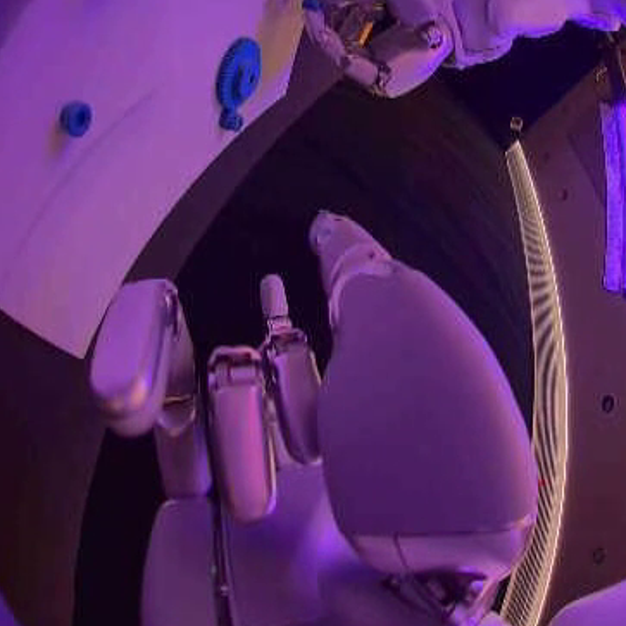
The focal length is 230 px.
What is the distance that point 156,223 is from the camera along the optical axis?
19.6 cm

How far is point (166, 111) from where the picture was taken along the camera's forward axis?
0.451 ft

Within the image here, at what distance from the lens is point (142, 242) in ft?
0.615

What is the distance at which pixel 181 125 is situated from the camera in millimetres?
163

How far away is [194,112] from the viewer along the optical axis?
0.169m

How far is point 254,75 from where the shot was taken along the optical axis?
0.189 meters

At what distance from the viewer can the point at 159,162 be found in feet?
0.532
